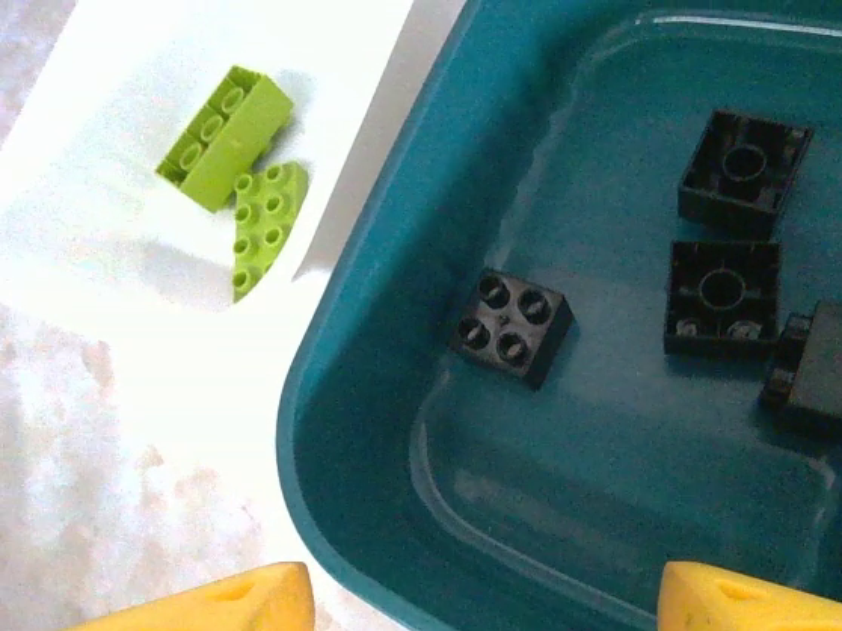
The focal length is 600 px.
Going to the studded lime brick @ (233, 129) and then back again, does the gripper move leftward first, in the camera's view?
yes

Relative to the studded lime brick @ (233, 129), is steering to the right a move away from or toward it?
away from

